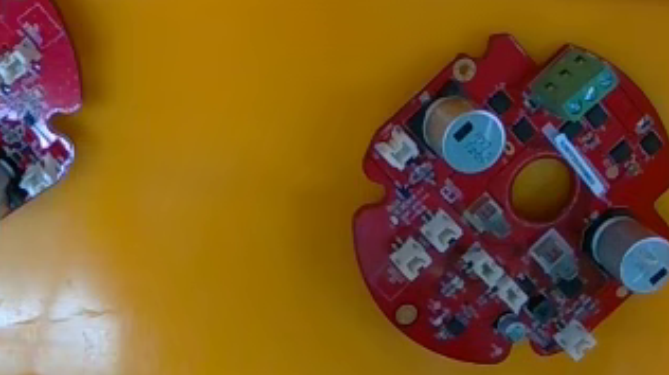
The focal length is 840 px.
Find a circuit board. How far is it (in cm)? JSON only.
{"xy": [451, 263], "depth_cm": 22.4}
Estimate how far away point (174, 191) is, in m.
0.229
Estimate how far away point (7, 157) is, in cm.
21.2
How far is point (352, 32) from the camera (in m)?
0.215
